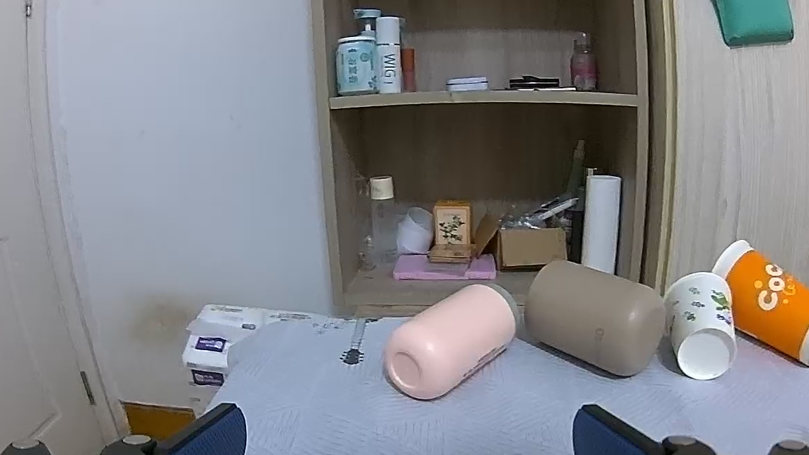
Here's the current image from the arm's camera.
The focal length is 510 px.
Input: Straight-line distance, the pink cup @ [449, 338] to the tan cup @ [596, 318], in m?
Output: Estimated: 0.117 meters.
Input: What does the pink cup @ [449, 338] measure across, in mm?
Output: Just about 60 millimeters.
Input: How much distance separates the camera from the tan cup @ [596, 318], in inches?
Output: It's roughly 14.8 inches from the lens.
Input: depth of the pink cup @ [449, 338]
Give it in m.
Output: 0.362 meters or so.
